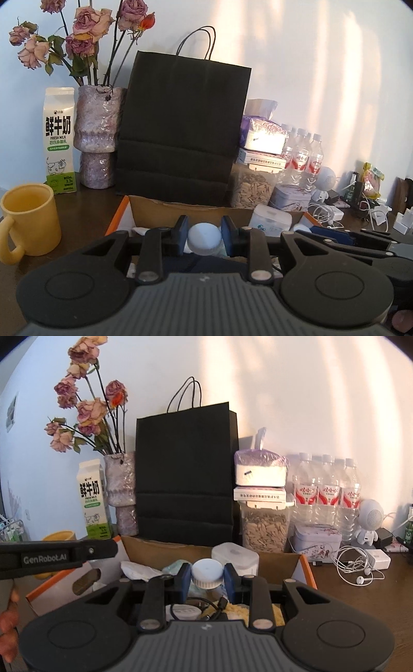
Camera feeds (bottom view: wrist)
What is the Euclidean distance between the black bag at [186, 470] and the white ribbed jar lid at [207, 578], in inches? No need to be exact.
13

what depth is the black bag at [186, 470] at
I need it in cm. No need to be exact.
42

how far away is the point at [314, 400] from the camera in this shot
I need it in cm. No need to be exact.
37

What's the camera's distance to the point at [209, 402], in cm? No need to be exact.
45

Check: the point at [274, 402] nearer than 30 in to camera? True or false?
true

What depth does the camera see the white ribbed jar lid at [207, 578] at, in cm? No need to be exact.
13

